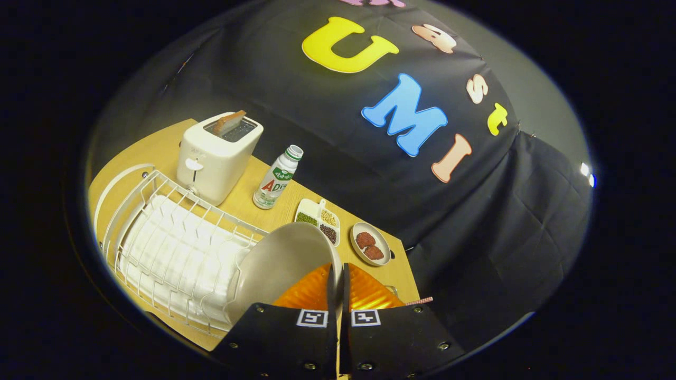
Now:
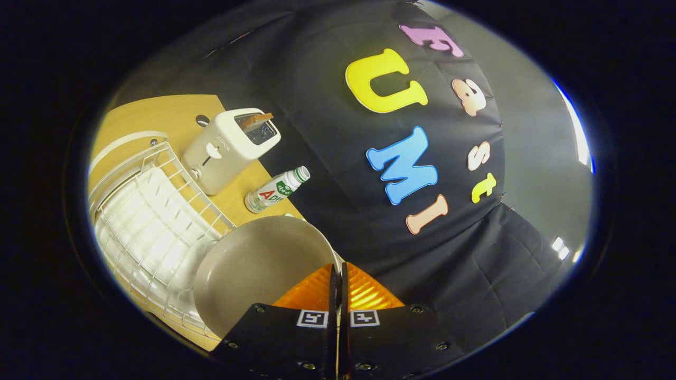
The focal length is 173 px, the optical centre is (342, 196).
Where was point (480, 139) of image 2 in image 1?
[470, 73]
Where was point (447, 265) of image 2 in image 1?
[490, 209]
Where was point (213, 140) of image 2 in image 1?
[189, 154]
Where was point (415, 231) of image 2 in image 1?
[445, 179]
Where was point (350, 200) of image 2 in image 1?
[367, 166]
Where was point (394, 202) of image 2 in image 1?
[412, 154]
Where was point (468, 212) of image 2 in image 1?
[492, 147]
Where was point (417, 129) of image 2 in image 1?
[402, 75]
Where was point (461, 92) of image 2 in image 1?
[426, 35]
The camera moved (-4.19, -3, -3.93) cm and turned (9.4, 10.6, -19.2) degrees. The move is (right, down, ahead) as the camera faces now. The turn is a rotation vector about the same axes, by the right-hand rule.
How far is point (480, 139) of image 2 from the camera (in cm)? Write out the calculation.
Same point in image 1: (470, 73)
Lens distortion: too large to triangulate
Estimated depth ~ 73.1 cm
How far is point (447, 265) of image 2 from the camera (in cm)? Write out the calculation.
Same point in image 1: (490, 209)
Lens distortion: too large to triangulate
Estimated depth ~ 90.3 cm
